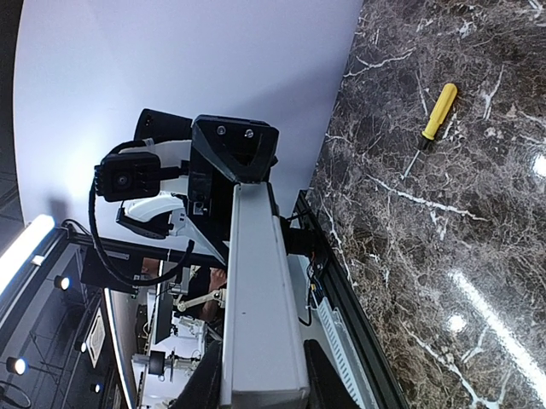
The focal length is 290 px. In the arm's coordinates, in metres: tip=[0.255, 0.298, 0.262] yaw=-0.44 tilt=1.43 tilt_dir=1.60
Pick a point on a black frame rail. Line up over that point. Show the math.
Black frame rail: pixel (384, 383)
Going straight down, the gripper lands: right of the picture
Offset right in the picture ≈ -0.263 m
Offset up in the picture ≈ -0.018 m
Picture right, in the arm's axes = (cos(yaw), sin(yaw)) = (cos(-0.44), sin(-0.44)) = (0.905, -0.426)
Picture up, in the arm's axes = (-sin(yaw), cos(yaw)) = (0.426, 0.905)
Move = offset right × picture right + offset up × picture up = -0.263 × (0.905, -0.426) + (-0.018) × (0.426, 0.905) = (-0.246, 0.096) m
Target = tip + move = (0.255, 0.298) + (-0.246, 0.096) = (0.009, 0.394) m
Distance to move = √((-0.246)² + 0.096²) = 0.264 m
Lined up to begin with (within 0.02 m)? 0.264 ≥ 0.02, so no
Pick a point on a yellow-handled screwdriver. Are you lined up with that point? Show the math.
Yellow-handled screwdriver: pixel (444, 102)
Going straight down, the gripper lands: right of the picture
Offset right in the picture ≈ 0.001 m
Offset up in the picture ≈ 0.278 m
Picture right, in the arm's axes = (cos(yaw), sin(yaw)) = (cos(-0.44), sin(-0.44)) = (0.905, -0.426)
Picture up, in the arm's axes = (-sin(yaw), cos(yaw)) = (0.426, 0.905)
Move = offset right × picture right + offset up × picture up = 0.001 × (0.905, -0.426) + 0.278 × (0.426, 0.905) = (0.119, 0.251) m
Target = tip + move = (0.255, 0.298) + (0.119, 0.251) = (0.374, 0.549) m
Distance to move = √(0.119² + 0.251²) = 0.278 m
Lined up (within 0.02 m)? 0.278 ≥ 0.02, so no
